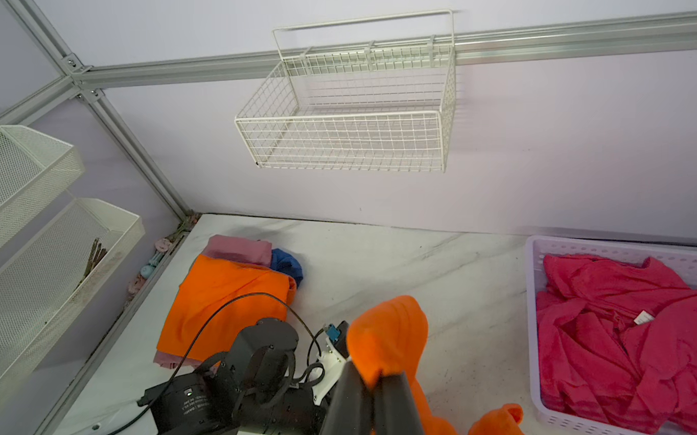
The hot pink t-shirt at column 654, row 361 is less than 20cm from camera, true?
Nope.
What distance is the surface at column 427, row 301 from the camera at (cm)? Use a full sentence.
From the lens, the surface at column 427, row 301 is about 64.3cm away.
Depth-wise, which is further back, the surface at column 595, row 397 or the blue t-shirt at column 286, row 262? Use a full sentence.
Checking the surface at column 595, row 397 against the blue t-shirt at column 286, row 262, the farther from the camera turns out to be the blue t-shirt at column 286, row 262.
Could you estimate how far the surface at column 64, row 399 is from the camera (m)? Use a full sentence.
The distance from the camera to the surface at column 64, row 399 is 0.736m.
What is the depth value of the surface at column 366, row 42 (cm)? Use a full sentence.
The z-distance from the camera to the surface at column 366, row 42 is 48.5cm.
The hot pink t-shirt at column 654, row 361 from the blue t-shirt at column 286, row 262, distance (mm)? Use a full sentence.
Between the hot pink t-shirt at column 654, row 361 and the blue t-shirt at column 286, row 262, the distance is 622mm.
